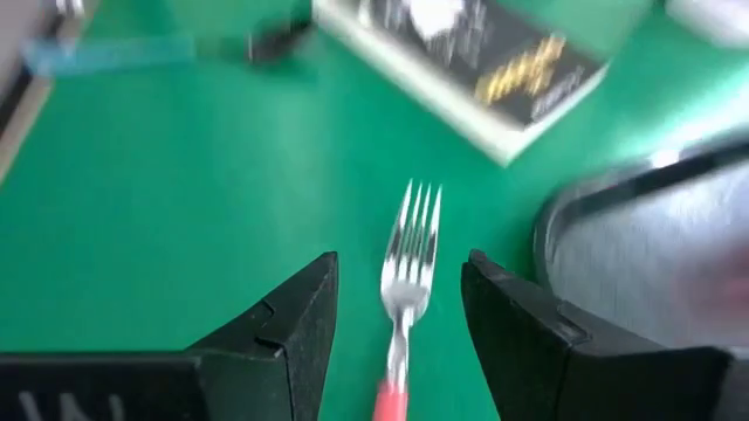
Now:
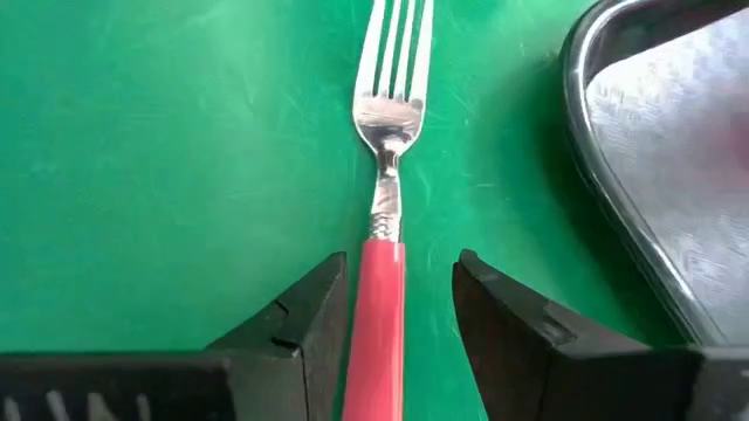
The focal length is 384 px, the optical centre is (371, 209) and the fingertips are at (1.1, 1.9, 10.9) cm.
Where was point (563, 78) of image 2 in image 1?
[533, 240]
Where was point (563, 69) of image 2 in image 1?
[534, 234]
